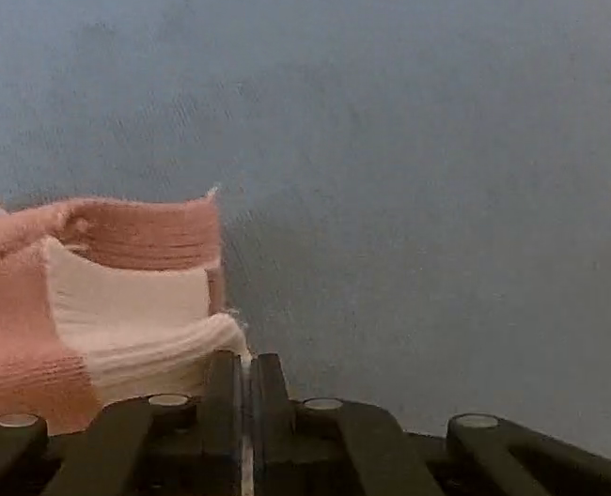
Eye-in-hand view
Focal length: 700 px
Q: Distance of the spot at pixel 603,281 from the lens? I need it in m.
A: 0.21 m
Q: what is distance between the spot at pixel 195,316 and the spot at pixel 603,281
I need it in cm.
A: 14 cm
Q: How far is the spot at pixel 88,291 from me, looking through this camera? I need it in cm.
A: 15 cm
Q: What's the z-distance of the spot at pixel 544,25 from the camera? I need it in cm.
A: 28 cm
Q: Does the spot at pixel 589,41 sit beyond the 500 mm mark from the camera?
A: Nope
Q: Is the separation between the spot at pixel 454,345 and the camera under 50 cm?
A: Yep
